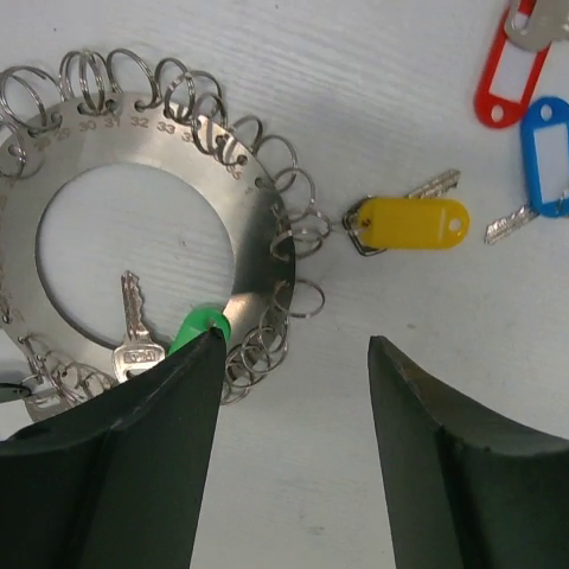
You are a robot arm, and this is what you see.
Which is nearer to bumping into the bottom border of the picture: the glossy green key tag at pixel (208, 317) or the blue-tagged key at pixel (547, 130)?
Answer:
the glossy green key tag
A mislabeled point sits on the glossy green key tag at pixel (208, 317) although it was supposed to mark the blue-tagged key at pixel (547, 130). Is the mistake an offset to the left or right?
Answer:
left
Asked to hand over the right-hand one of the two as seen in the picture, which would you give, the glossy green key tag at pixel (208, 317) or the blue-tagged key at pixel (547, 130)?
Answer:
the blue-tagged key
